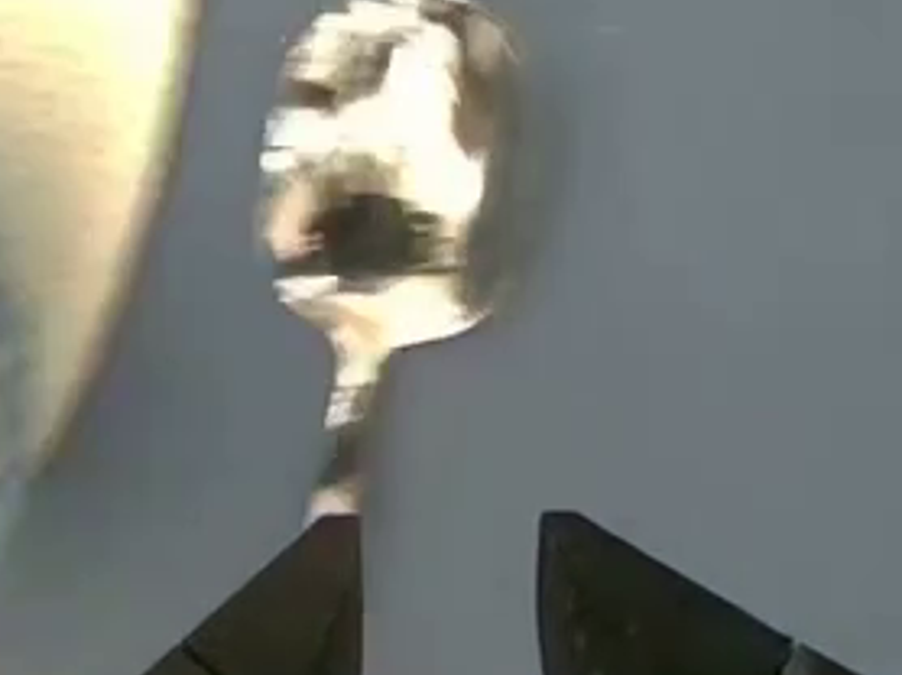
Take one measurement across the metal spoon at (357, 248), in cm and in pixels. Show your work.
Actual size ≈ 3.6 cm
Endpoints: (259, 236), (475, 263)
Size in the image = √((475 - 259)² + (263 - 236)²) = 218 px
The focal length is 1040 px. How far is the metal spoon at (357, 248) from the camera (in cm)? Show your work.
Depth = focal length · actual size / size in the image = 1040 · 3.6 / 218 = 17.2 cm
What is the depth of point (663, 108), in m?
0.165
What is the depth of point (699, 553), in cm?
18.1
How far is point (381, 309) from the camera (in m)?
0.174
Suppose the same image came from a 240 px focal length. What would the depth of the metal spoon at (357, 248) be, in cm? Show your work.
Depth = focal length · actual size / size in the image = 240 · 3.6 / 218 = 4.0 cm
